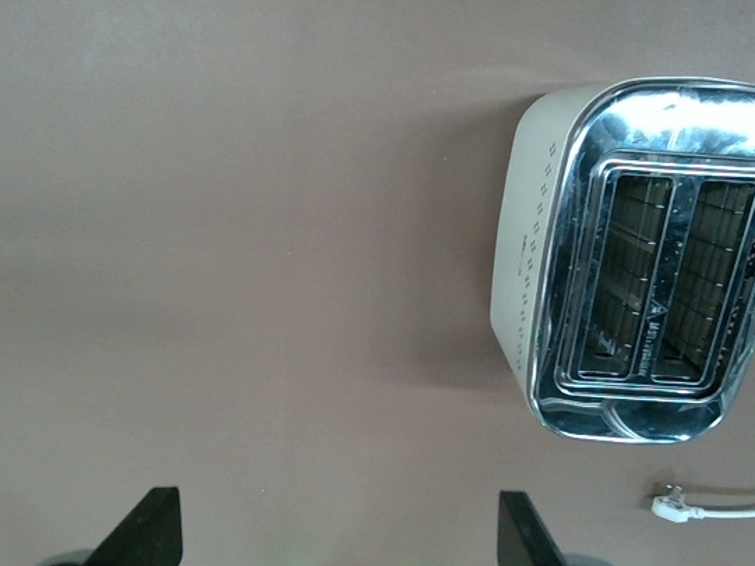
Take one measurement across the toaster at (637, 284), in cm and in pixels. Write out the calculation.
Real size ≈ 23.9 cm
Opposite edges: (612, 439), (672, 78)
Size in the image = √((672 - 612)² + (439 - 78)²) = 366 px
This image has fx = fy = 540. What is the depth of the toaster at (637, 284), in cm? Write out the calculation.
Depth = focal length × real size / size in the image = 540 × 23.9 / 366 = 35.3 cm
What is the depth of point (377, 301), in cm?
54.6
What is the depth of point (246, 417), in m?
0.594
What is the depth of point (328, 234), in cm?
52.4
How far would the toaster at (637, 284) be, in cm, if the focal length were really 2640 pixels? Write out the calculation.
Depth = focal length × real size / size in the image = 2640 × 23.9 / 366 = 172.4 cm
